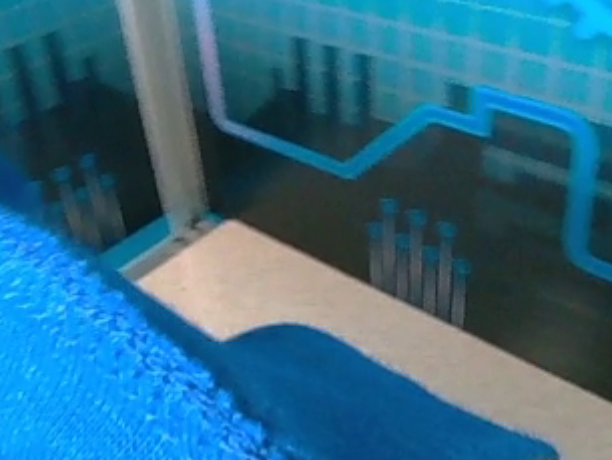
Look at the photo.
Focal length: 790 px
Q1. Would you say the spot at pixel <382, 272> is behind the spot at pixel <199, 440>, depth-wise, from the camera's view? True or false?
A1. true

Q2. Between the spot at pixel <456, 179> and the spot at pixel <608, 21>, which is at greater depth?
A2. the spot at pixel <456, 179>

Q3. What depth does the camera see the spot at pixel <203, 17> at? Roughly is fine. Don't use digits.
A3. eight hundred ninety-nine millimetres

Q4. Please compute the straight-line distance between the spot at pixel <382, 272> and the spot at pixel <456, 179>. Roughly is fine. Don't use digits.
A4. one hundred eighty-five millimetres

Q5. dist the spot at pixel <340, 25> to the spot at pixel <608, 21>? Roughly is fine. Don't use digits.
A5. two hundred seventy-seven millimetres

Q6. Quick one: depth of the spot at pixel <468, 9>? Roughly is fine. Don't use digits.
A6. six hundred fifty-six millimetres

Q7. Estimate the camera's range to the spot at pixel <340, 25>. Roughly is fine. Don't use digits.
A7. seven hundred sixty-five millimetres

